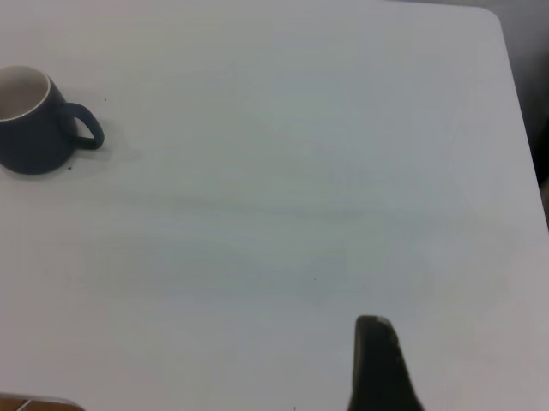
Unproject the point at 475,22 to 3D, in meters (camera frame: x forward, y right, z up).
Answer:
(0.723, 0.282, 0.258)

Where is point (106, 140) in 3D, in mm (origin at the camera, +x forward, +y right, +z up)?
(608, -189, 80)

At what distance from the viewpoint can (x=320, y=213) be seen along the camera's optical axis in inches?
21.96

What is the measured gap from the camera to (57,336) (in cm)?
48.4

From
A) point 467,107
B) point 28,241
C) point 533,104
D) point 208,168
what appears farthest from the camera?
point 533,104

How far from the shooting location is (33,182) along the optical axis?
0.58m

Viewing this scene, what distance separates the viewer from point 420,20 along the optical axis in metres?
0.72

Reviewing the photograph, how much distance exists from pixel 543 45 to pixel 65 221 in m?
0.80

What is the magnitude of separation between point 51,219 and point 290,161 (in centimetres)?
26.5

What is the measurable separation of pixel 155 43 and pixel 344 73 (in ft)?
0.83

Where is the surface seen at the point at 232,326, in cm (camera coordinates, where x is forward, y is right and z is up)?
(49.0, -3.5, -11.0)

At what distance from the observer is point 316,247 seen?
1.759 ft

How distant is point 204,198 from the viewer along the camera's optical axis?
0.57m

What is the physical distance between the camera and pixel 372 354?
104 millimetres

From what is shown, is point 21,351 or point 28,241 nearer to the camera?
point 21,351

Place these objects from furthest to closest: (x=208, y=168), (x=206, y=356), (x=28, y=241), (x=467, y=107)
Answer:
(x=467, y=107) → (x=208, y=168) → (x=28, y=241) → (x=206, y=356)

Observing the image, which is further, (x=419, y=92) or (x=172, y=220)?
(x=419, y=92)

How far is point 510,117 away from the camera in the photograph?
631 mm

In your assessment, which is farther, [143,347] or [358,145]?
[358,145]

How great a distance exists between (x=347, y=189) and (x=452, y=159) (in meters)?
0.13

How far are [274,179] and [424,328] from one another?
22.1cm

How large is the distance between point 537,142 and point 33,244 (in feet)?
3.08

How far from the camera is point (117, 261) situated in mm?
525
